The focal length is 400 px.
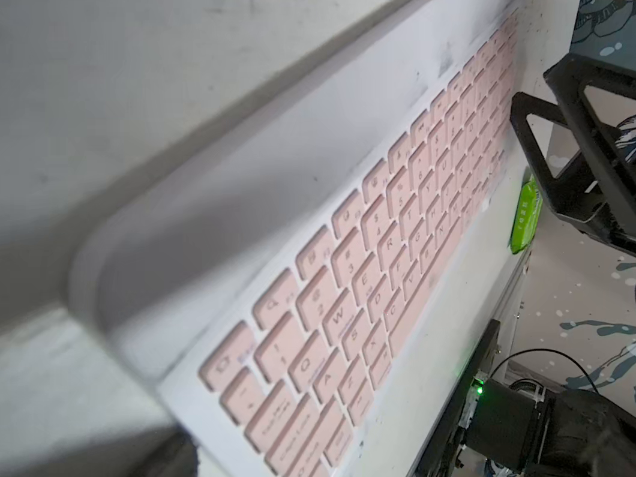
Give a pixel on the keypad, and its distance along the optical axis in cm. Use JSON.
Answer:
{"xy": [366, 255], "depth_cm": 14.6}

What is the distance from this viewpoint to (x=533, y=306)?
2.120 feet

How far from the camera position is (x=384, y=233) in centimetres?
15.2

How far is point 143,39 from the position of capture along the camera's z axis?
2.74 inches

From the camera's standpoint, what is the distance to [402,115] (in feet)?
0.453

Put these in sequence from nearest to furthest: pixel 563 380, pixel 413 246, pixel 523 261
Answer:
pixel 413 246, pixel 523 261, pixel 563 380

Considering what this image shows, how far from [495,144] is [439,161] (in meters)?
0.101

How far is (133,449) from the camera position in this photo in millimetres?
95

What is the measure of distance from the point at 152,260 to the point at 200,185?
0.63 inches

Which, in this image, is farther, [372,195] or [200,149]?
[372,195]

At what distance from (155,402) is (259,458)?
0.156 ft

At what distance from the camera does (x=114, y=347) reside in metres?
0.084

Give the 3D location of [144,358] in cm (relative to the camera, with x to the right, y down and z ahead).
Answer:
(-3.3, 2.2, 8.9)

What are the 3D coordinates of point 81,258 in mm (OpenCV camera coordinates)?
(-37, 3, 75)

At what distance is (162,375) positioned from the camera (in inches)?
3.69

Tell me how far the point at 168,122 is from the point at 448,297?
22.3 cm

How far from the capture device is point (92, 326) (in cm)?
8.0

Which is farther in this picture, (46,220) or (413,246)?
(413,246)
